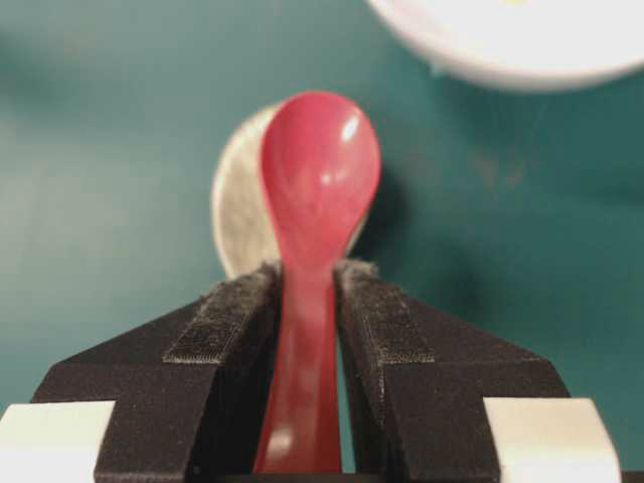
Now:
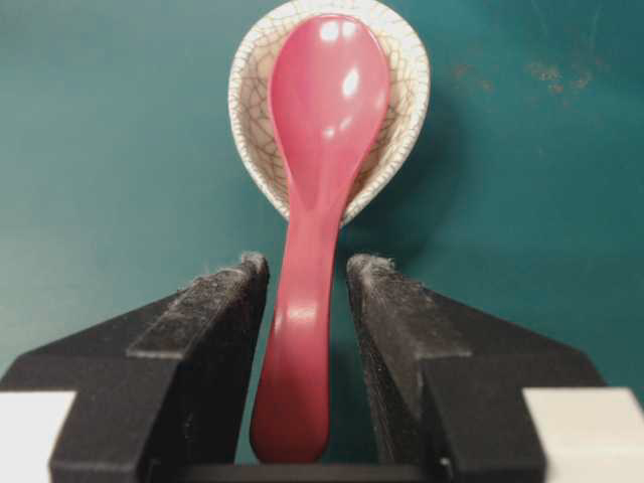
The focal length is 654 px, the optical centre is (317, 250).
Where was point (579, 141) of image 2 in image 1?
[499, 235]
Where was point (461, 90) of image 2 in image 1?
[412, 176]
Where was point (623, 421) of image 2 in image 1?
on the gripper
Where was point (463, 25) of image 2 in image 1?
[425, 111]
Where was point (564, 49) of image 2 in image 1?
[507, 143]
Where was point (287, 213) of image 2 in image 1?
hidden
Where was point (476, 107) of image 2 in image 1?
[421, 194]
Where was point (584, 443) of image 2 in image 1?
on the gripper
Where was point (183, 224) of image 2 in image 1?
[178, 281]
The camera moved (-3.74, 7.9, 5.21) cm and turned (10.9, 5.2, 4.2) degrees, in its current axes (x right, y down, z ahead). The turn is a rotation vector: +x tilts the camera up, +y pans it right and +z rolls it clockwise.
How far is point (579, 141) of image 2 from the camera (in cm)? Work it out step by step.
Same point in image 1: (499, 235)
Lens distortion: small
Without the rotation = (499, 235) rotated by (-10.9, -5.2, -4.2) degrees = (441, 348)
Disparity in y = 348 - 141 = 207 px
Pixels from centre = 348 - 250 = 98 px
Depth = (focal length * move down - pixels from centre * move ahead) / disparity = (654 * 7.9 - 98 * 5.21) / 207 = (5166.6 - 510.58) / 207 = 4656.02 / 207 = 22.5 cm
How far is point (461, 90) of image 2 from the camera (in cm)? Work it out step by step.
Same point in image 1: (412, 176)
Lens distortion: small
Without the rotation = (412, 176) rotated by (-10.9, -5.2, -4.2) degrees = (351, 296)
Disparity in y = 296 - 90 = 206 px
Pixels from centre = 296 - 250 = 46 px
Depth = (focal length * move down - pixels from centre * move ahead) / disparity = (654 * 7.9 - 46 * 5.21) / 206 = (5166.6 - 239.66) / 206 = 4926.94 / 206 = 23.9 cm
